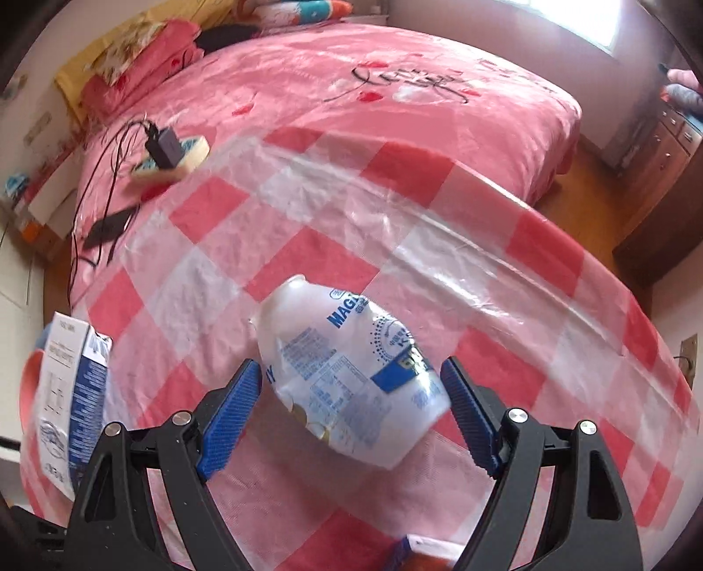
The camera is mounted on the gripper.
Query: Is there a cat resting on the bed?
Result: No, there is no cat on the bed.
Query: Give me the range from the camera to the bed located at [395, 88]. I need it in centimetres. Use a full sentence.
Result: The bed located at [395, 88] has a depth from the camera of 44.1 centimeters.
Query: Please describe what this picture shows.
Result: Two black gripper fingers with blue pads are positioned on either side of a white plastic container on a red-and-white checked surface, with a pink-covered bed in the background.
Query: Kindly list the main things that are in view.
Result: Gripper fingers, white container, checked tablecloth, blue-and-white box, bed, cables, wooden cabinet
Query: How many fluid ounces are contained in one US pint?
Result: One US pint contains 16 US fluid ounces.
